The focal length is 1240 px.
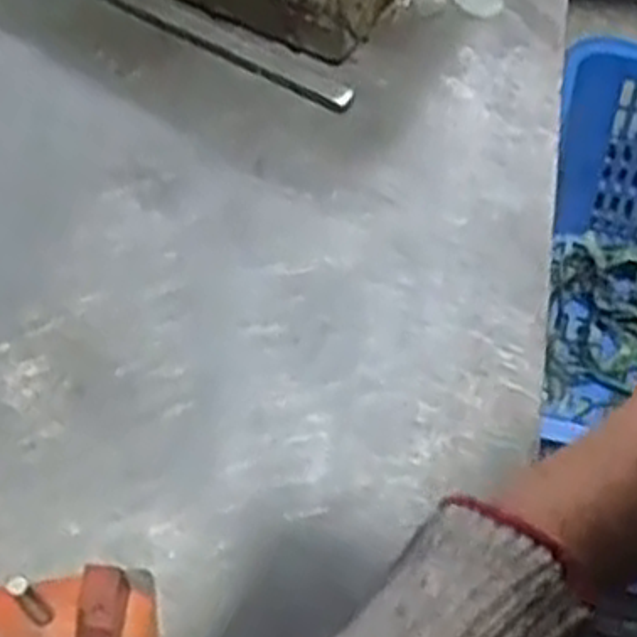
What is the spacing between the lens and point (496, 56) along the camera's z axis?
0.565m

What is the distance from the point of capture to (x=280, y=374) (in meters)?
0.487

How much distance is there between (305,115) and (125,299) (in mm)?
114

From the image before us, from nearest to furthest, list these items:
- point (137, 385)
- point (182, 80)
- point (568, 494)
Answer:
point (568, 494)
point (137, 385)
point (182, 80)

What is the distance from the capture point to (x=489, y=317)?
0.498m

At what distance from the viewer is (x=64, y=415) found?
0.482m

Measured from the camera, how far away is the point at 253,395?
48.3 cm

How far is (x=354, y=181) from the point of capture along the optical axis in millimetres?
534

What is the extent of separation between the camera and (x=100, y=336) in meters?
0.497

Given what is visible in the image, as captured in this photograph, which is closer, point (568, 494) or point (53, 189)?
point (568, 494)

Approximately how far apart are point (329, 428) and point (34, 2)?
0.251m

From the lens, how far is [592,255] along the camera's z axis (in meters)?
1.276

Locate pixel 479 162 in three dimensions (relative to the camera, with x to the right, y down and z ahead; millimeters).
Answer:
(71, -68, 538)

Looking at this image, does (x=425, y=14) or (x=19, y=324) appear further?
(x=425, y=14)

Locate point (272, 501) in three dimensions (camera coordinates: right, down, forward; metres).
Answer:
(-0.017, 0.068, 0.464)

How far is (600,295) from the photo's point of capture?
127.0 cm

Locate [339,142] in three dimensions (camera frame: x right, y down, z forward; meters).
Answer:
(0.010, -0.077, 0.540)

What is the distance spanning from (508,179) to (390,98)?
0.218ft

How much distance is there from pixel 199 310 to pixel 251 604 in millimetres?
120

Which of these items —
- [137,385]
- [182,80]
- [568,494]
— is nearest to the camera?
[568,494]

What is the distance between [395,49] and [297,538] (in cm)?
23.3

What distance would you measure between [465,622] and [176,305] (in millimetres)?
222
